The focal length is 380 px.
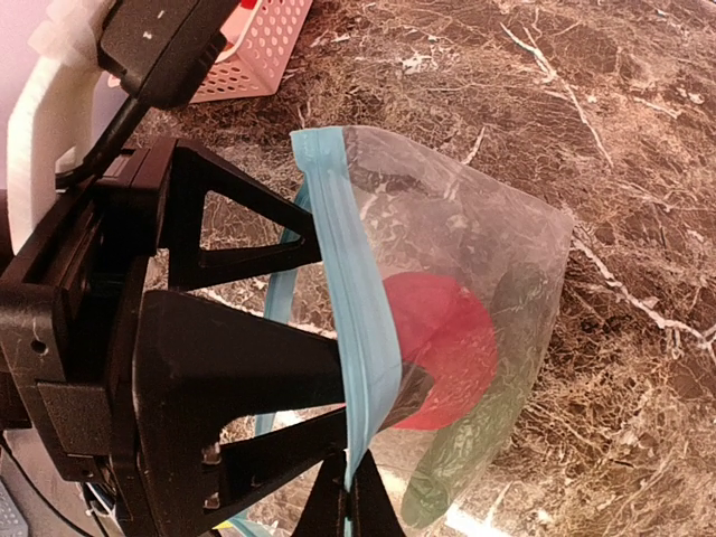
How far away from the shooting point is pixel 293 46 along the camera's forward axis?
36.2 centimetres

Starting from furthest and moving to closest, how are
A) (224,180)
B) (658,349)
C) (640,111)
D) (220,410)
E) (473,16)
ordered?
(473,16) → (640,111) → (658,349) → (224,180) → (220,410)

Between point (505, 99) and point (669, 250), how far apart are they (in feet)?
0.58

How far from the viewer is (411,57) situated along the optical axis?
0.31 m

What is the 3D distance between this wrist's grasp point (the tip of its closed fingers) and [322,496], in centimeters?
2.5

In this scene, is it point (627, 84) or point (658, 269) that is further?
point (627, 84)

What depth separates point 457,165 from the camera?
0.28 meters

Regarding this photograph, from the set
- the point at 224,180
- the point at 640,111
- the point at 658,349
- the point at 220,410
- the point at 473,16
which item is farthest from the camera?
the point at 473,16

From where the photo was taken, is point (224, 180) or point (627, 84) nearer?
point (224, 180)

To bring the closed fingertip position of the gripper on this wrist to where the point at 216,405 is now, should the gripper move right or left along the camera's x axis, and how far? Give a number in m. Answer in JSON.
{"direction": "left", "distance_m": 0.023}

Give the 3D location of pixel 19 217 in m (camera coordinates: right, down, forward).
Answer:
(-0.081, -0.013, 0.070)

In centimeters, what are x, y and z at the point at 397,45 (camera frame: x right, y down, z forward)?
(4.8, -21.3, 32.2)

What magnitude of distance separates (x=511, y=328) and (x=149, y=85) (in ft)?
0.80

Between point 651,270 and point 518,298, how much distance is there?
4.18 inches

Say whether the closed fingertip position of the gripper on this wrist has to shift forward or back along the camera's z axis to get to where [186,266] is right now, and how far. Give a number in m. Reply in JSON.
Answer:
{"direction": "forward", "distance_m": 0.064}

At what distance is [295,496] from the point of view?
27.0 centimetres

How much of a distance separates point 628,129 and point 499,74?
0.12 m

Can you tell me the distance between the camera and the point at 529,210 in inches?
9.98

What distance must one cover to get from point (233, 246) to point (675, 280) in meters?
0.36

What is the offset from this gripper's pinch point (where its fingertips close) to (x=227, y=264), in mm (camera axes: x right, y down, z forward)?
(-53, -54, 69)

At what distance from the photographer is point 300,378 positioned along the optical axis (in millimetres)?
71

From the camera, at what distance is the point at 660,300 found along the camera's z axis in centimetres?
20.8

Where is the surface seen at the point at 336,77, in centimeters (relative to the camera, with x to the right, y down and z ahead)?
(-1.1, -18.3, 33.7)

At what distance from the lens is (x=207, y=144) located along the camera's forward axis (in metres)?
0.38

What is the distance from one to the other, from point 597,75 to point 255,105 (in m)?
0.33

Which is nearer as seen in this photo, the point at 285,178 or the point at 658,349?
the point at 658,349

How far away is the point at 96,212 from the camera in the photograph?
89 mm
